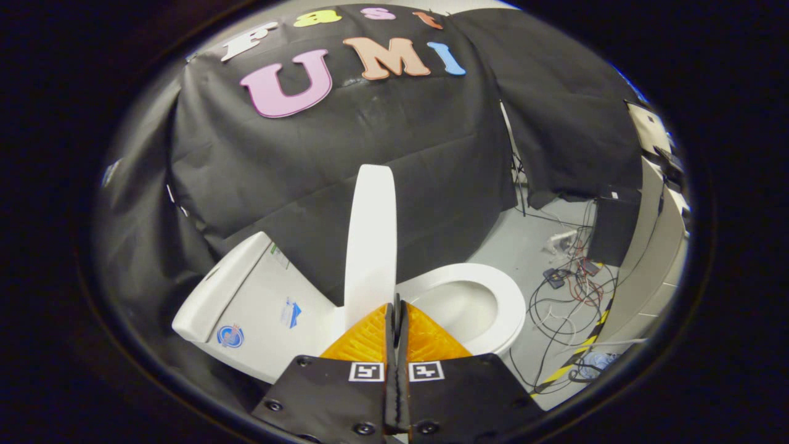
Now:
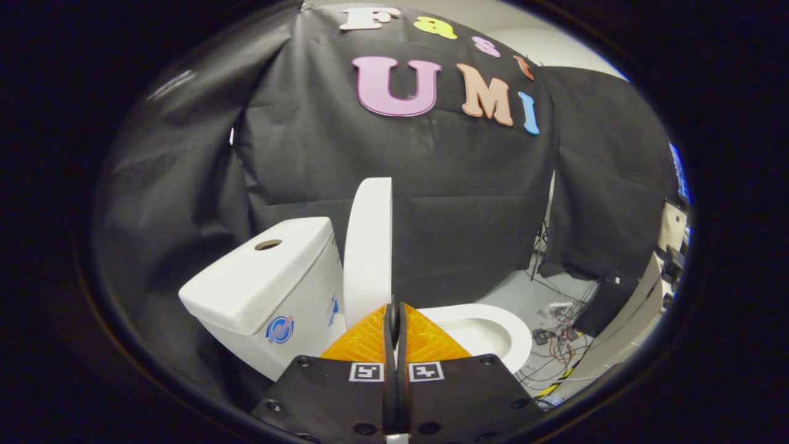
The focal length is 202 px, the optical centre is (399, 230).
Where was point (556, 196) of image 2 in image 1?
[514, 125]
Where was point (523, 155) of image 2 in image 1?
[456, 97]
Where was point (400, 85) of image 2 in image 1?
[292, 83]
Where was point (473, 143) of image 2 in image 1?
[390, 103]
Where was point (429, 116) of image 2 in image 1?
[333, 97]
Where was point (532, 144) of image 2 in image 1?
[462, 84]
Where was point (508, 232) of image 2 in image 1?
[473, 177]
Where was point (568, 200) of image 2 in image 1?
[528, 126]
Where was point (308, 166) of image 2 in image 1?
[243, 190]
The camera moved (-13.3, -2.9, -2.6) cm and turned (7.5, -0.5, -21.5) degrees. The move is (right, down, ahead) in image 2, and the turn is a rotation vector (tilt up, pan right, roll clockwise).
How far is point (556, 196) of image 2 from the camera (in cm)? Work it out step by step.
Same point in image 1: (514, 125)
Lens distortion: too large to triangulate
Depth ≈ 109.5 cm
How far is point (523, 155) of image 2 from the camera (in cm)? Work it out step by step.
Same point in image 1: (456, 97)
Lens distortion: too large to triangulate
Depth ≈ 75.8 cm
